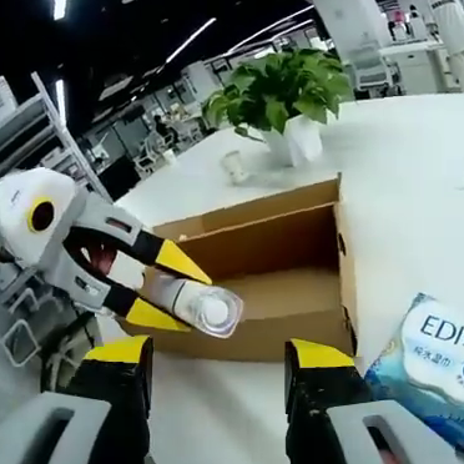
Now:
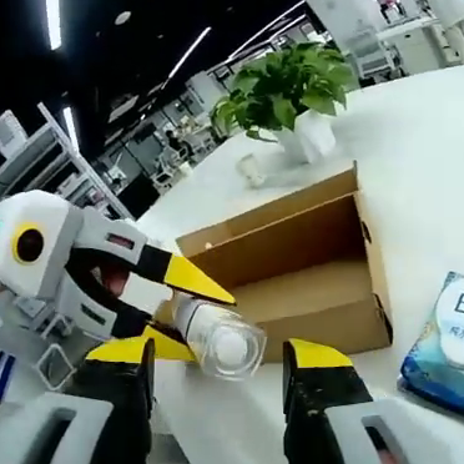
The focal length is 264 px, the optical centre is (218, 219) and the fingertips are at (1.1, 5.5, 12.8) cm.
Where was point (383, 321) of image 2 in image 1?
[349, 332]
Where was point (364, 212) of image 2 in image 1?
[342, 223]
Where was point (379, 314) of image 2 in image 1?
[346, 326]
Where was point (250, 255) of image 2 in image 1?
[221, 251]
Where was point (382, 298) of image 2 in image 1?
[350, 310]
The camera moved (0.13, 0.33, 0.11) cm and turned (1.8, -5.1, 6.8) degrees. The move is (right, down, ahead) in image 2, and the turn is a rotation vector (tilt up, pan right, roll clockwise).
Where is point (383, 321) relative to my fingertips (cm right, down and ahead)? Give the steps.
In image 1: (349, 332)
Lens distortion: too large to triangulate
Estimated depth ≈ 17.7 cm
Right of the camera ≈ 13.7 cm
Down from the camera ≈ 8.4 cm
Offset = (right, down, depth) − fingertips = (13.7, 8.4, 17.7) − (1.1, 5.5, 12.8) = (12.6, 2.9, 4.9) cm
Between the fingers? no
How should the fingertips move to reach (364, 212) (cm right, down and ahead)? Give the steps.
In image 1: (342, 223)
Lens distortion: too large to triangulate
Estimated depth ≈ 25.8 cm
Right of the camera ≈ 16.0 cm
Down from the camera ≈ -0.8 cm
Offset = (right, down, depth) − fingertips = (16.0, -0.8, 25.8) − (1.1, 5.5, 12.8) = (14.9, -6.3, 13.0) cm
Between the fingers? no
